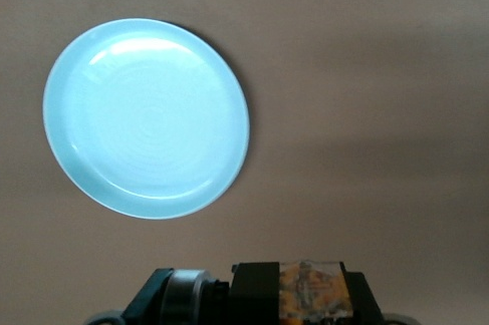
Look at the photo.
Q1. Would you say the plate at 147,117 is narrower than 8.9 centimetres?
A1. Nope.

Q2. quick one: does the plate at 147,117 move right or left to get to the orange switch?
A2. Right.

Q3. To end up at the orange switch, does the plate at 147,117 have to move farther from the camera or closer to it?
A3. Closer.

